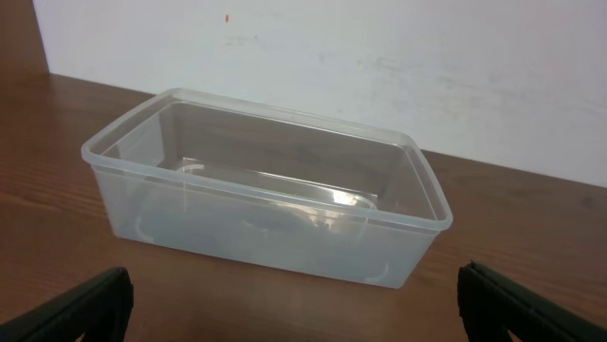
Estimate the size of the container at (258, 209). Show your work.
True size ≈ 30.7 cm
Opposite edges: (81, 149), (451, 223)
Size in pixels = √((451 − 81)² + (223 − 149)²) = 377 px
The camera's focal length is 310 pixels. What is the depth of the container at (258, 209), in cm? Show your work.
Depth = focal length × true size ÷ size in pixels = 310 × 30.7 ÷ 377 = 25.2 cm
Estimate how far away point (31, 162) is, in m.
0.36
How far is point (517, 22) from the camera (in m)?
0.49
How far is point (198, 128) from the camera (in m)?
0.41
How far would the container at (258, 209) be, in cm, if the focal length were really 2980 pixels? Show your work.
Depth = focal length × true size ÷ size in pixels = 2980 × 30.7 ÷ 377 = 242.7 cm
